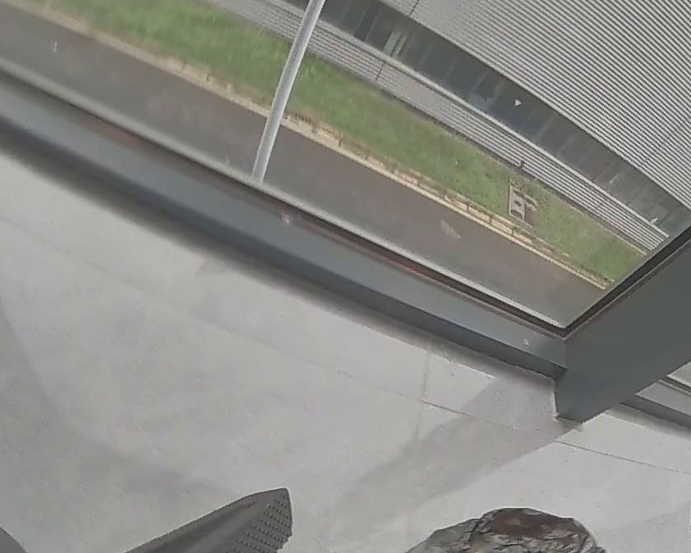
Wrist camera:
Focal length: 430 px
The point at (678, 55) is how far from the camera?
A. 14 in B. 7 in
A
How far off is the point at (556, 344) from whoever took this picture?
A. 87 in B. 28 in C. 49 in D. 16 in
B
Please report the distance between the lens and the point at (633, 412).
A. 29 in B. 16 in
A
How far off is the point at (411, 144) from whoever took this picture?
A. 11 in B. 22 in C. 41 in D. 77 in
B
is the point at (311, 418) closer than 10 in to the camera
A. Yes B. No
B
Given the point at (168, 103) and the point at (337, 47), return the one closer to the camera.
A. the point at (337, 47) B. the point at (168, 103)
A
